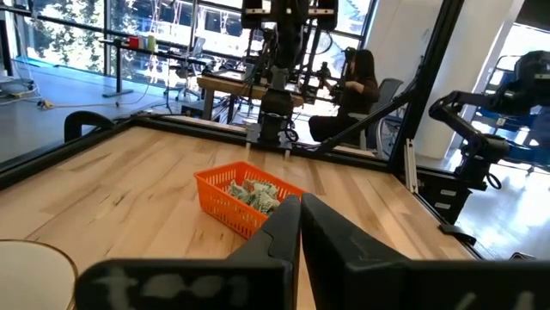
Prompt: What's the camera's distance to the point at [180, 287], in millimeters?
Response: About 35 mm.

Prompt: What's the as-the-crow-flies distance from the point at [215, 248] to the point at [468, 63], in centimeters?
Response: About 444.6 cm.

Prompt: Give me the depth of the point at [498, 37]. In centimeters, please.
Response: About 355.8 cm.

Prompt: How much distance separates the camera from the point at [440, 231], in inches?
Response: About 20.3 in.

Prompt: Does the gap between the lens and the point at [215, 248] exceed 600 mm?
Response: No.

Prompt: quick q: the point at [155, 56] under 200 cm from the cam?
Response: No.

